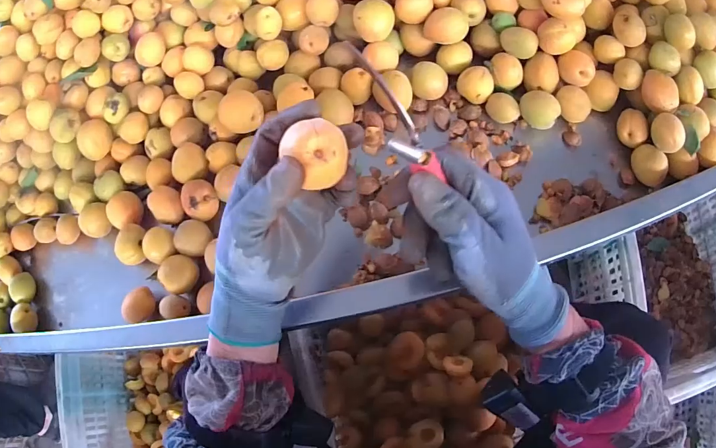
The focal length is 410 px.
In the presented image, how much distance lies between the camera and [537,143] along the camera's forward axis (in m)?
0.436

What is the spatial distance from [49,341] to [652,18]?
2.766 ft

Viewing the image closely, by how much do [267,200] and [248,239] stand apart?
0.028 metres

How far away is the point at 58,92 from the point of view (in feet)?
1.409

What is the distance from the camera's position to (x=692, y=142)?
1.122ft

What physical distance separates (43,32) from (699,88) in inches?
32.90

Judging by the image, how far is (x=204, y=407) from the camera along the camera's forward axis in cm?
27.1

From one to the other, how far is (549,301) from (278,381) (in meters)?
0.207

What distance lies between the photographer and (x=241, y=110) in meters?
0.422

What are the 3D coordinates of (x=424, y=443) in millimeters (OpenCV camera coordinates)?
(93, 295, 482)

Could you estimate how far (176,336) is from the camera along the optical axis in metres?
0.367

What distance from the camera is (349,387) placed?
1.772 feet

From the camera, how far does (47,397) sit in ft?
2.534

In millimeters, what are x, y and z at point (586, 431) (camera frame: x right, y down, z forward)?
(174, 159, 242)

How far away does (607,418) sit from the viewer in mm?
238

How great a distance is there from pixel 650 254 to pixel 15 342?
1.111 metres

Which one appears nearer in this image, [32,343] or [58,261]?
[32,343]

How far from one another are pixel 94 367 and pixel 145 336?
465mm

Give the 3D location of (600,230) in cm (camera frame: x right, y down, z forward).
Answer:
(23.5, 1.2, 34.3)

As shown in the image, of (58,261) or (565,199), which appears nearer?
(565,199)
